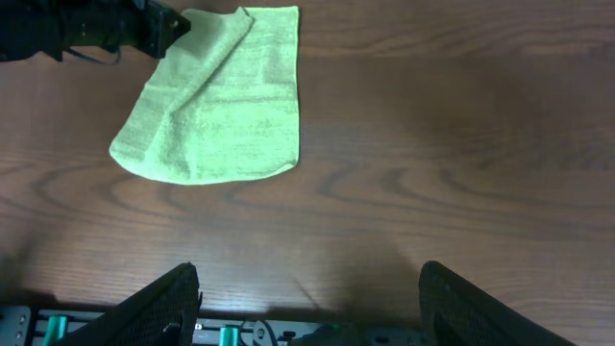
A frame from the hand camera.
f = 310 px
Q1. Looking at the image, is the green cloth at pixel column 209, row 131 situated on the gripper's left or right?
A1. Left

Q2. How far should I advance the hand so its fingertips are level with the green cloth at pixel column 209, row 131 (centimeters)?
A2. Approx. 38.7 centimeters

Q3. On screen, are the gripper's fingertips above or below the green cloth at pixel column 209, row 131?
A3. Below

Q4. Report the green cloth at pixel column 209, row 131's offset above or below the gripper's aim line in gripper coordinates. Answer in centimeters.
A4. Down 7.0 centimeters

